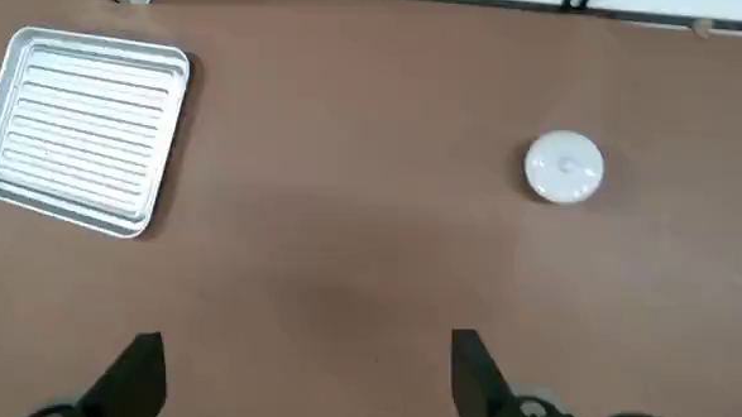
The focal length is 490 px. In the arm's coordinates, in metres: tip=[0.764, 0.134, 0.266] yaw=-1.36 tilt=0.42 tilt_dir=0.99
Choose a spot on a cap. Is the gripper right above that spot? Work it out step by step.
Cap: pixel (564, 167)
Where the gripper would land: (424, 282)
Error right in the picture ≈ 0.107 m
Error up in the picture ≈ 0.083 m
Picture right, in the arm's axes = (cos(yaw), sin(yaw)) = (cos(-1.36), sin(-1.36)) = (0.209, -0.978)
Picture up, in the arm's axes = (-sin(yaw), cos(yaw)) = (0.978, 0.209)
Move = error right × picture right + error up × picture up = 0.107 × (0.209, -0.978) + 0.083 × (0.978, 0.209) = (0.104, -0.087) m
Target = tip + move = (0.764, 0.134) + (0.104, -0.087) = (0.868, 0.047) m
Length of the move = √(0.104² + (-0.087)²) = 0.136 m
Lined up (within 0.02 m)? 0.136 ≥ 0.02, so no
